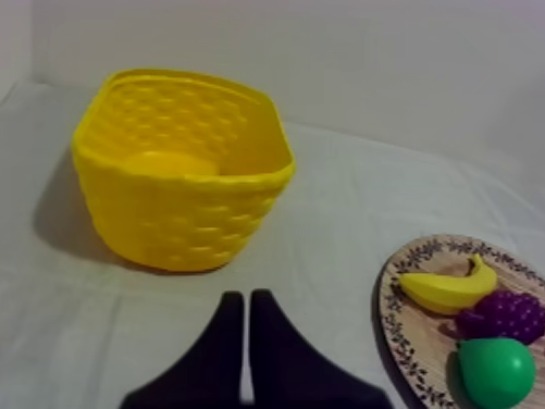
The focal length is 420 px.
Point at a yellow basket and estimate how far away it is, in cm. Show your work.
Pixel: (177, 219)
Endpoints: (72, 144), (278, 195)
Size in the image = √((278 - 72)² + (195 - 144)²) = 212 px
True size ≈ 17.4 cm
Depth = focal length × true size / size in the image = 420 × 17.4 / 212 = 34.5 cm
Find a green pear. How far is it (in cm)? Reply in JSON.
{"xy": [497, 361], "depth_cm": 29.1}
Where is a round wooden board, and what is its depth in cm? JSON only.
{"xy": [421, 337], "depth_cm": 36.6}
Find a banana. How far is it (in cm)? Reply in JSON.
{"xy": [444, 293], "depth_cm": 38.1}
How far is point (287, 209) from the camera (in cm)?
50.5
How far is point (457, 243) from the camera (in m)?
0.497
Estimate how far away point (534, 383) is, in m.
0.334
